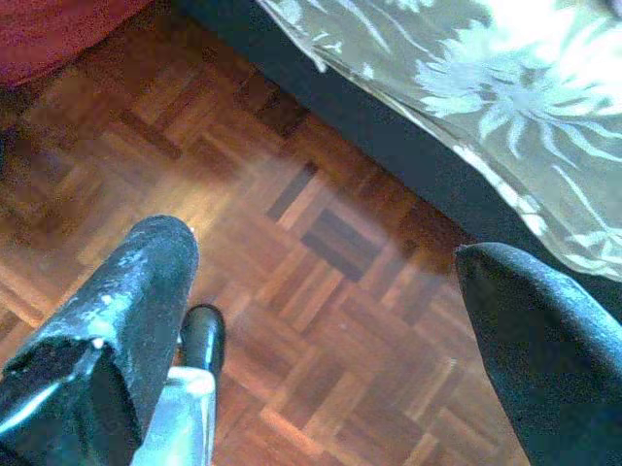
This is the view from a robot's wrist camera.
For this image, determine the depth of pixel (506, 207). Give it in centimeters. About 46.7cm
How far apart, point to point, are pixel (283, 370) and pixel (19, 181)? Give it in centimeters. About 54.0cm
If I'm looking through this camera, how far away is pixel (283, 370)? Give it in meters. About 0.664m
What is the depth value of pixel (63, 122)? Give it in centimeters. About 64.8cm
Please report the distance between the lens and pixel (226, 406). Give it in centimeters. About 66.2cm
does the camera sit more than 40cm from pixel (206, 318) Yes
